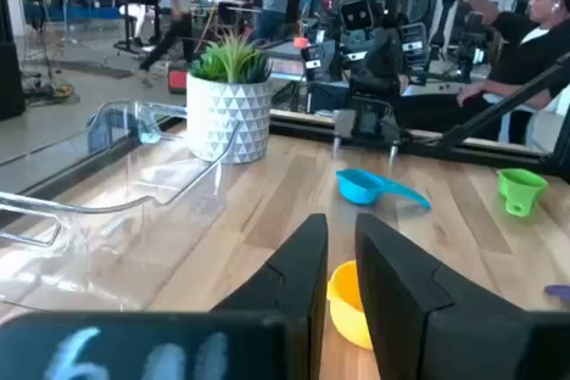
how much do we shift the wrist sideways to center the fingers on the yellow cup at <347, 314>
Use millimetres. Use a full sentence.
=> Lining my fingers up with the yellow cup at <347, 314> takes a sideways move of 19mm to the right.
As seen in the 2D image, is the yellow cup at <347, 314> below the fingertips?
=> Yes.
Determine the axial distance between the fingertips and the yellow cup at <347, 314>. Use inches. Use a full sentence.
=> The gripper's remaining advance to be level with the yellow cup at <347, 314> is 5.6in.
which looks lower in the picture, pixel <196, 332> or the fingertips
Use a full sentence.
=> In the picture, pixel <196, 332> appears lower than the fingertips.
